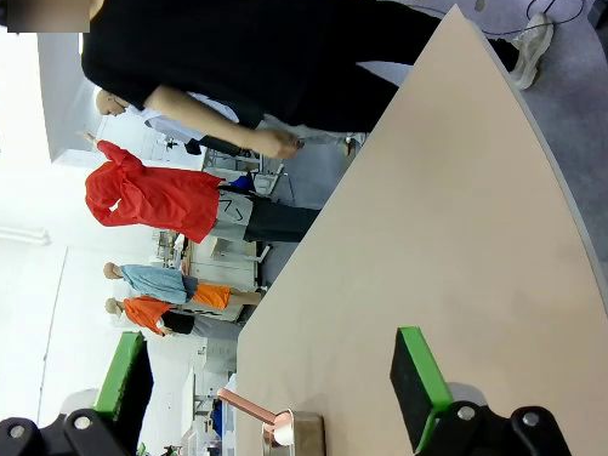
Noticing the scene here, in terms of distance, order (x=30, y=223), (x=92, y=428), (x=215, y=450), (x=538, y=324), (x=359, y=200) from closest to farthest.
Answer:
(x=92, y=428), (x=538, y=324), (x=359, y=200), (x=215, y=450), (x=30, y=223)

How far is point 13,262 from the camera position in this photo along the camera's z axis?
4755mm

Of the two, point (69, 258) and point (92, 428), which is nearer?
point (92, 428)

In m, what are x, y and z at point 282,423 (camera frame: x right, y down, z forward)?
(-0.033, 0.327, 0.683)

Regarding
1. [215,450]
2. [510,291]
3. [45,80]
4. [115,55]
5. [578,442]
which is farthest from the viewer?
[45,80]

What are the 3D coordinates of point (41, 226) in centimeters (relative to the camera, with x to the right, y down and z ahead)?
(-336.7, -1.8, 496.4)

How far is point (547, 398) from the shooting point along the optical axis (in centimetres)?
28.7

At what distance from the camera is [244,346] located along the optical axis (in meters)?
1.27

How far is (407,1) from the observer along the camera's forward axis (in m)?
2.38

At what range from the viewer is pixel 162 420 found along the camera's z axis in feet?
15.96

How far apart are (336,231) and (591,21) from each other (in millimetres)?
1136

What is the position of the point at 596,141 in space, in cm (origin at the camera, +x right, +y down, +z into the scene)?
(88.6, -25.7, 110.3)

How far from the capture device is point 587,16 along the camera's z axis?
1084 mm

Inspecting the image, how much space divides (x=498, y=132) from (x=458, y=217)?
0.321 feet

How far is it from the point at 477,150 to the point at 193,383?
420.9cm

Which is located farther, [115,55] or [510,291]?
[115,55]

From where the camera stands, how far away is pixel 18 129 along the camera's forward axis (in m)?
3.92

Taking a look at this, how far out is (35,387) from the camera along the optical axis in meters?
4.22

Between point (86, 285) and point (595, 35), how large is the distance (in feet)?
18.48

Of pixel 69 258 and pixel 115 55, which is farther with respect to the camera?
pixel 69 258

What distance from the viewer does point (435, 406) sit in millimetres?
97

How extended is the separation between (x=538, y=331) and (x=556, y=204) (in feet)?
0.34

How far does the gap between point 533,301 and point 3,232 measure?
6.08 meters
